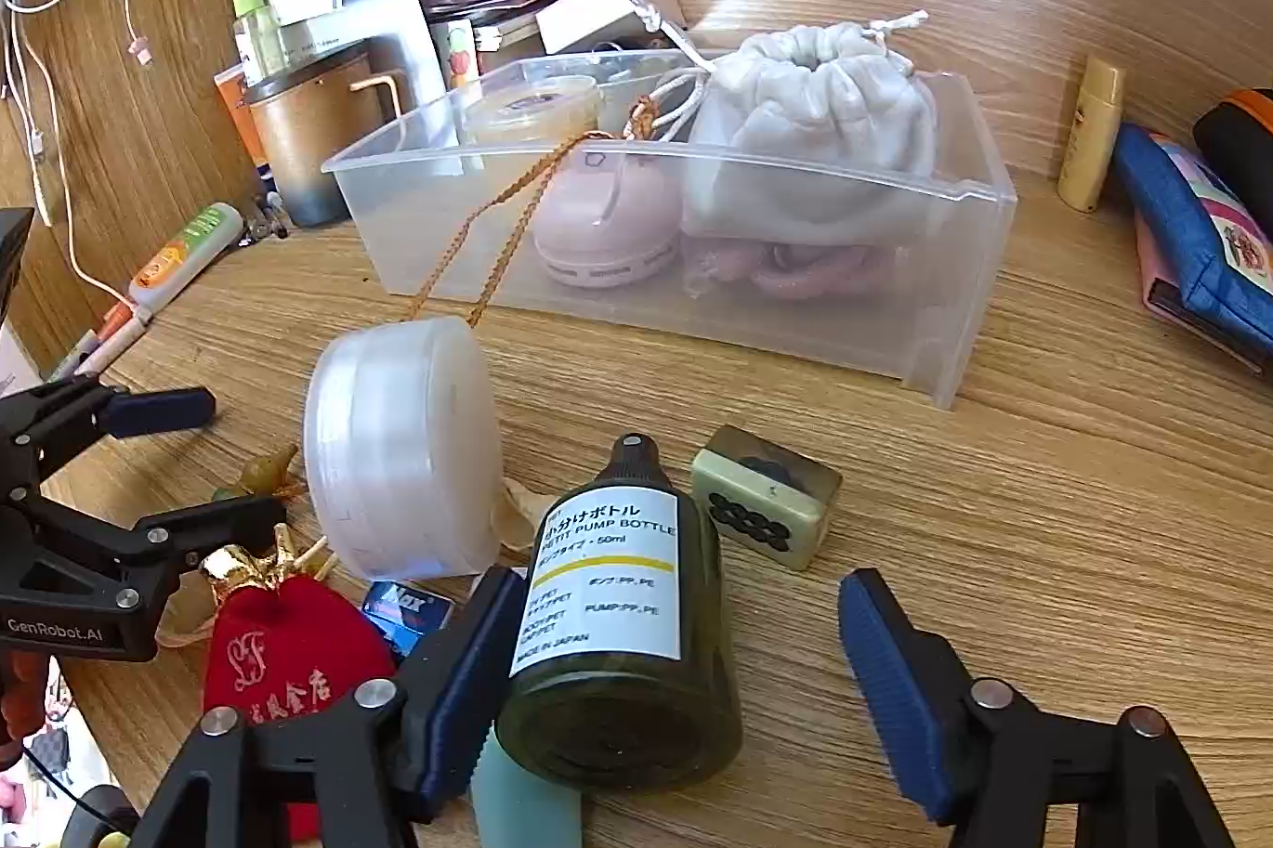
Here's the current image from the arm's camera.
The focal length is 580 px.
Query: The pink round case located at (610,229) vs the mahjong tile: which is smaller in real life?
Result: mahjong tile
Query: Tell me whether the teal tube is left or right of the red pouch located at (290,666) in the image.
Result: right
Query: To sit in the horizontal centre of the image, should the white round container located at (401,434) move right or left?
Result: right
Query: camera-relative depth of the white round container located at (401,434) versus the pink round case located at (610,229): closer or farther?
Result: closer
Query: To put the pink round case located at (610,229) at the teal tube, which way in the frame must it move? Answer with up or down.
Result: down
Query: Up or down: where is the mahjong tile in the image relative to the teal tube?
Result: up
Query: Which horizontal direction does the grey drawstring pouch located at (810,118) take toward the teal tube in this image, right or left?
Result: left
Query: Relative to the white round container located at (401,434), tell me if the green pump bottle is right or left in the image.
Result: right
